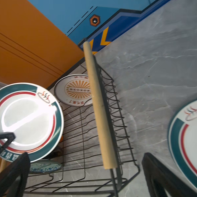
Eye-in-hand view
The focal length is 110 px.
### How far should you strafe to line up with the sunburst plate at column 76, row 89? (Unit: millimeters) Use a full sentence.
The lateral offset of the sunburst plate at column 76, row 89 from the gripper fingertips is 35 mm to the left.

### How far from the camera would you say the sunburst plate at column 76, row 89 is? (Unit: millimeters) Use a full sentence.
In camera coordinates, the sunburst plate at column 76, row 89 has a depth of 411 mm.

